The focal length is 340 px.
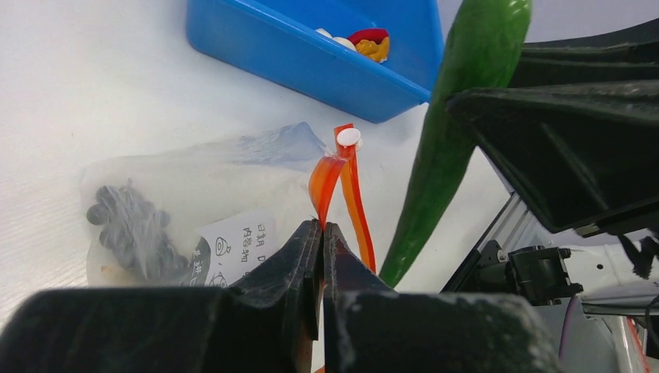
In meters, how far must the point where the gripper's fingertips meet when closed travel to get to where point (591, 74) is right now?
0.14

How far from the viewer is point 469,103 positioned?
5.31 inches

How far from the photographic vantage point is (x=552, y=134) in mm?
135

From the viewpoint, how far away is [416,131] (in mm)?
634

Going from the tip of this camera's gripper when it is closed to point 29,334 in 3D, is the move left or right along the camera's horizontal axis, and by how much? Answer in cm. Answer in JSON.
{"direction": "left", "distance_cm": 2.4}

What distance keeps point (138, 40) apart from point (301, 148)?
0.23 metres

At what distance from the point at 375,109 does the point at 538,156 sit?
0.41m

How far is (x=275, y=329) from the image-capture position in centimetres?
4.9

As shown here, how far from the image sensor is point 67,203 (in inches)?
12.12

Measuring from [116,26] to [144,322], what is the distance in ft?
1.57

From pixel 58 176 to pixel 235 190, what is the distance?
0.542 feet

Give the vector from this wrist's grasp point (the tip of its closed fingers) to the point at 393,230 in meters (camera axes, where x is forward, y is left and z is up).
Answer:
(0.365, -0.095, -0.044)

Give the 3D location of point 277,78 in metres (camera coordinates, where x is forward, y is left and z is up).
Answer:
(0.477, 0.080, 0.158)

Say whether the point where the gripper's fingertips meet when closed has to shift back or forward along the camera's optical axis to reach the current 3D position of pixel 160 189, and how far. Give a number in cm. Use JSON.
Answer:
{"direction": "forward", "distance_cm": 20.4}

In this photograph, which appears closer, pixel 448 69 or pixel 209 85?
pixel 448 69

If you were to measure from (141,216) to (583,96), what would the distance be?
36.0 centimetres

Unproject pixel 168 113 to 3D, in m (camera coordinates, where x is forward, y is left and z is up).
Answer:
(0.390, 0.193, 0.089)

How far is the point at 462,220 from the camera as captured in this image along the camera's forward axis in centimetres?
61.6

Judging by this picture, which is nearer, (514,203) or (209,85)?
(209,85)

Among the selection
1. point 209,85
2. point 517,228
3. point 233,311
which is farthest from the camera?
point 517,228

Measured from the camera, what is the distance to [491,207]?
0.68 m

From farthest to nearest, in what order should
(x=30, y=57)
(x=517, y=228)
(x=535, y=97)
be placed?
(x=517, y=228)
(x=30, y=57)
(x=535, y=97)

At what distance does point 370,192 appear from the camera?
0.52 metres

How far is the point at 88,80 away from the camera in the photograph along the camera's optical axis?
35.6cm

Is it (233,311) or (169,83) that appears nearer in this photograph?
(233,311)

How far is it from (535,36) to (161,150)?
2.145 ft

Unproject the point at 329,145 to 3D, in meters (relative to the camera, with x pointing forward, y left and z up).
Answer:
(0.503, 0.007, 0.067)
